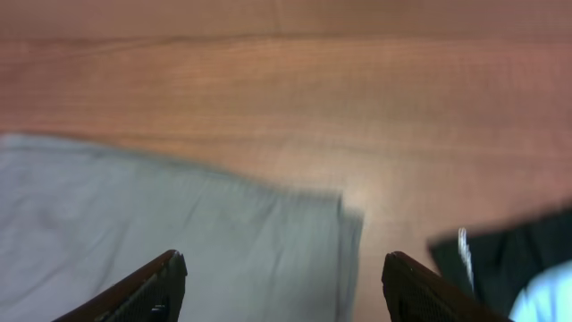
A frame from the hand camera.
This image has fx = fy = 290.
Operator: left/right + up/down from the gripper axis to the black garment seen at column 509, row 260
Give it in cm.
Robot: 22.2 cm right and 13.6 cm down
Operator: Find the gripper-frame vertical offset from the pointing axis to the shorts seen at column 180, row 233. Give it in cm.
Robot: 15.7 cm down
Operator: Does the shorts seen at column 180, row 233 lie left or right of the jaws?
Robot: left
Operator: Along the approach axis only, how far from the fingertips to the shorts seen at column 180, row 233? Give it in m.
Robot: 0.211 m
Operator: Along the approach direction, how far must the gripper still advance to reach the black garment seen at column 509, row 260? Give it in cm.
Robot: 14.5 cm
